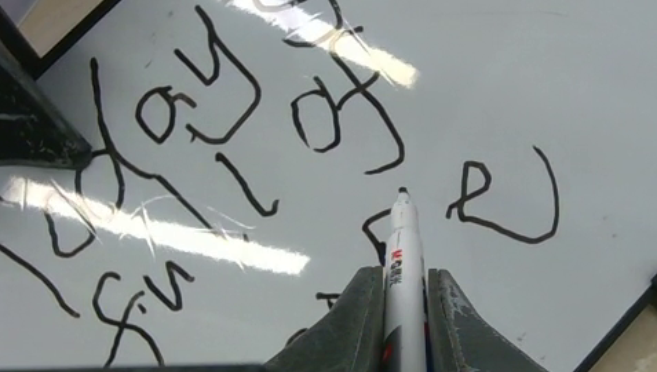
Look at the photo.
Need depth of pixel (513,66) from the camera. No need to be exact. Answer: 28 cm
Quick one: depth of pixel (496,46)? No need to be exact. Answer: 29 cm
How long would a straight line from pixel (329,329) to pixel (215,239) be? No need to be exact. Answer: 20 cm
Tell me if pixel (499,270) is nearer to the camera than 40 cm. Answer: yep
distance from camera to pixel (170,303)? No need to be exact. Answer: 30 cm
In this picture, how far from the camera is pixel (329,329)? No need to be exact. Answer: 10 cm
